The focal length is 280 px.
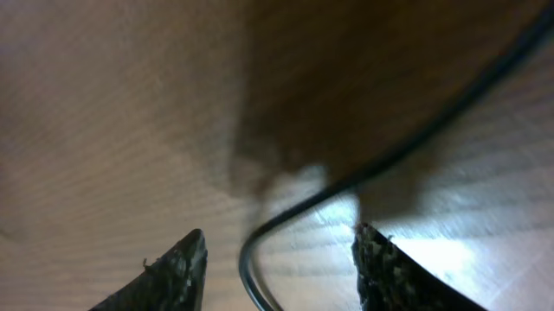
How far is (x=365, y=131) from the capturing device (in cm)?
8.7

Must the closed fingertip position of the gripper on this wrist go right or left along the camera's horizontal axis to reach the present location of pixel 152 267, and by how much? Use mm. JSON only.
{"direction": "left", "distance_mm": 30}

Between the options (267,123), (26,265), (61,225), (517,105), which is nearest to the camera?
(517,105)

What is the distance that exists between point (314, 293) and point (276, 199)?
47 mm

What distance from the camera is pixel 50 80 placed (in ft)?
0.395

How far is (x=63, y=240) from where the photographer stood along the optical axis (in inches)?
6.55

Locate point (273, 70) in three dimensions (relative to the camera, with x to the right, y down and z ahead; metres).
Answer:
(0.000, -0.026, 0.089)

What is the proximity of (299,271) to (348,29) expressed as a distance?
9.3 cm

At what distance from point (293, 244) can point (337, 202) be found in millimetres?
28

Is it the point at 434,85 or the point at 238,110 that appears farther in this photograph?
the point at 238,110

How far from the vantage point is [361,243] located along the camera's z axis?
92 millimetres

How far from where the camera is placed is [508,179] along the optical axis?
0.079m

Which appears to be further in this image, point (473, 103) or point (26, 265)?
point (26, 265)

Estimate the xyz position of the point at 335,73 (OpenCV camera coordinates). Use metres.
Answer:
(0.018, -0.024, 0.083)

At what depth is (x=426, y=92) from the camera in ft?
0.254

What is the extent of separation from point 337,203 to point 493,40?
64 millimetres

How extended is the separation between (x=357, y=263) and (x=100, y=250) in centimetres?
14.2

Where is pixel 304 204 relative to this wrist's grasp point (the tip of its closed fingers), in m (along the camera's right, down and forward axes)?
(0.011, -0.016, 0.009)

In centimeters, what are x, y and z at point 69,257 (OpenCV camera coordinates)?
(-12.6, 6.4, 17.2)

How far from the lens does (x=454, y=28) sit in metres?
0.070

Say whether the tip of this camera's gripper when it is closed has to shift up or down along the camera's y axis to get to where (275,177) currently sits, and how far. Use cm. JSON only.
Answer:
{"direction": "up", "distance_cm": 2.6}

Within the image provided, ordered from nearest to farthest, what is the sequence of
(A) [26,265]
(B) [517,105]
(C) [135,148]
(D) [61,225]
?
1. (B) [517,105]
2. (C) [135,148]
3. (D) [61,225]
4. (A) [26,265]

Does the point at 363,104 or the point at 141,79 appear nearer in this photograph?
the point at 363,104

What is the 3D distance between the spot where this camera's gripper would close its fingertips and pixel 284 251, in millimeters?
22

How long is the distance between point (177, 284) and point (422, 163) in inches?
3.06

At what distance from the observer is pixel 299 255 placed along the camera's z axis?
113 mm

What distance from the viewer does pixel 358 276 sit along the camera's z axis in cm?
9.5
